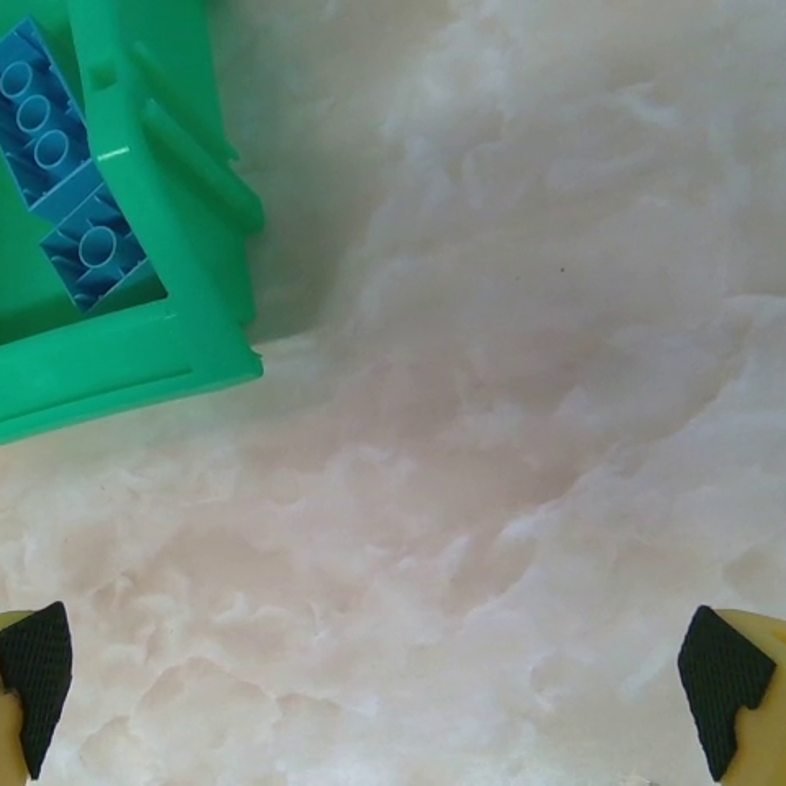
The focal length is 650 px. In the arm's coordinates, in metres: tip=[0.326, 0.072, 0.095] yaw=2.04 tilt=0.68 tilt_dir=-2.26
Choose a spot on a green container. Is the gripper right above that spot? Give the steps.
Green container: at (41, 369)
Going straight down, the gripper lands at: (469, 578)
Gap right in the picture: about -0.107 m
Gap up in the picture: about 0.057 m
Picture right, in the arm's axes = (cos(yaw), sin(yaw)) = (cos(2.04), sin(2.04)) = (-0.452, 0.892)
Picture up, in the arm's axes = (-sin(yaw), cos(yaw)) = (-0.892, -0.452)
Move = gap right * picture right + gap up * picture up = -0.107 * (-0.452, 0.892) + 0.057 * (-0.892, -0.452) = (-0.002, -0.121) m
New position = tip + move = (0.326, 0.072) + (-0.002, -0.121) = (0.324, -0.049) m
Distance to move = sqrt((-0.002)^2 + (-0.121)^2) = 0.121 m
Lined up (within 0.02 m)? 0.121 >= 0.02, so no
